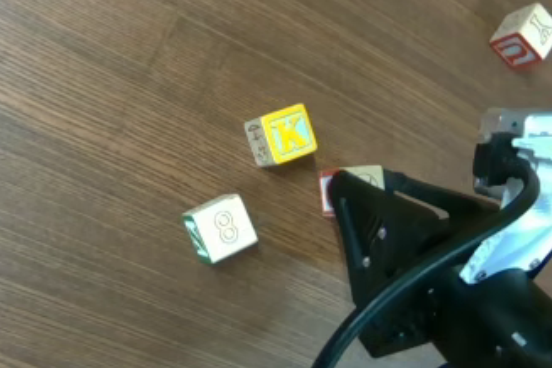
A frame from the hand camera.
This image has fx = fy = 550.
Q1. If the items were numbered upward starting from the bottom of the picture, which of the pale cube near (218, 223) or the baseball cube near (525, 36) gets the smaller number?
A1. The pale cube

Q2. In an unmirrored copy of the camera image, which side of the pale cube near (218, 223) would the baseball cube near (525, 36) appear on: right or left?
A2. Right

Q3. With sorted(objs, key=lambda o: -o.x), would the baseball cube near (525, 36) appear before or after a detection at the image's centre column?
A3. Before

